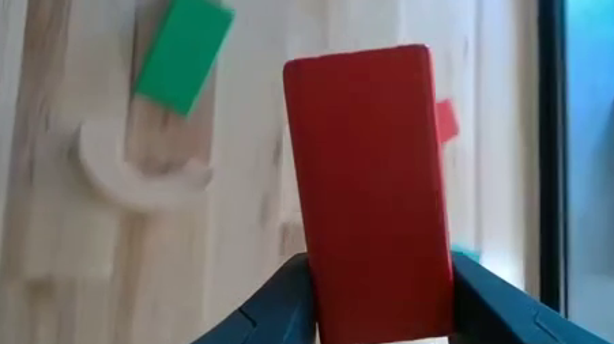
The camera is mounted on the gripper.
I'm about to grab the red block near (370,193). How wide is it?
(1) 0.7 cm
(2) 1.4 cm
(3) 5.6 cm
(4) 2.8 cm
4
